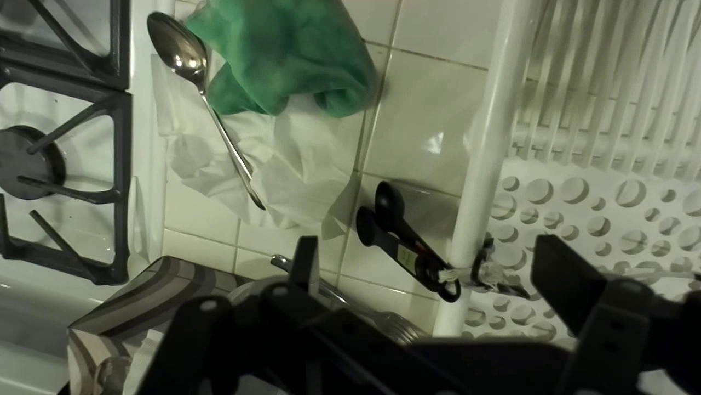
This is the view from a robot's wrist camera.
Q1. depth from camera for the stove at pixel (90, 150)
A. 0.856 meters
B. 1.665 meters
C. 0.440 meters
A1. C.

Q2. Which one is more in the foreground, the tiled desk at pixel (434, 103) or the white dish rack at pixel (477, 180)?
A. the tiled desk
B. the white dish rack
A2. B.

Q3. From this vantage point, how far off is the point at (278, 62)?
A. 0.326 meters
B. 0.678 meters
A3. A.

